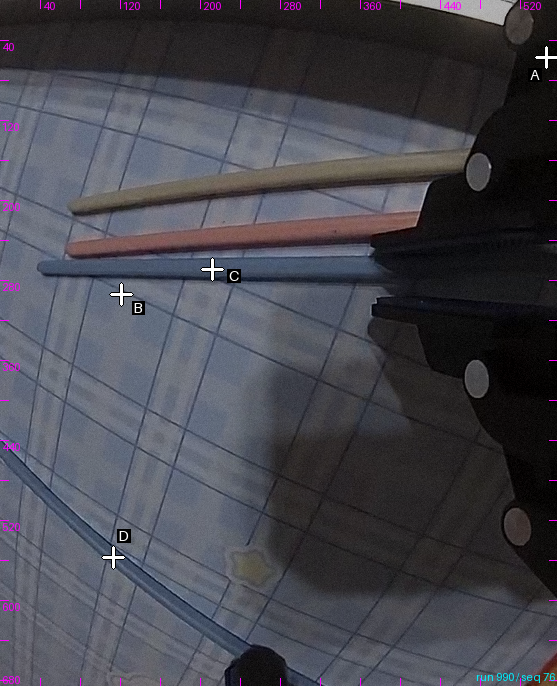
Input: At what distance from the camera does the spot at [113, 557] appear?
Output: 18.0 centimeters
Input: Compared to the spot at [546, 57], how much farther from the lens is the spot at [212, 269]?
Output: 8.4 centimeters
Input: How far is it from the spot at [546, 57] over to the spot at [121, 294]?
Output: 14.1 centimeters
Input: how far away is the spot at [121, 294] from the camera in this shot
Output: 15.6 centimeters
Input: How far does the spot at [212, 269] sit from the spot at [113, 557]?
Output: 12.9 centimeters
